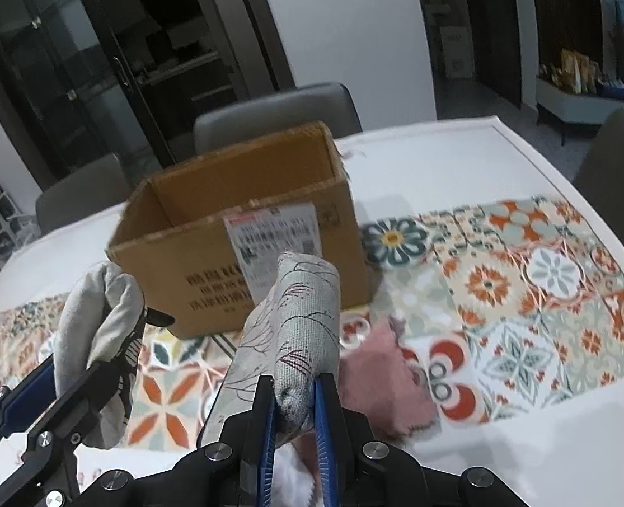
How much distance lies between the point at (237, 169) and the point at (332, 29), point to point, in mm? About 1131mm, straight-line.
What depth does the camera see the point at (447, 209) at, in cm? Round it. That's 44cm.
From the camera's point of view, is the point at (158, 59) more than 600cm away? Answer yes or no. No
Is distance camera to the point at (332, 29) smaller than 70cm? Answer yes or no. No
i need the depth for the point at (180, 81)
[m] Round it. Estimated at 2.99m.
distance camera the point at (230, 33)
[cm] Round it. The camera is 134cm from the point at (230, 33).
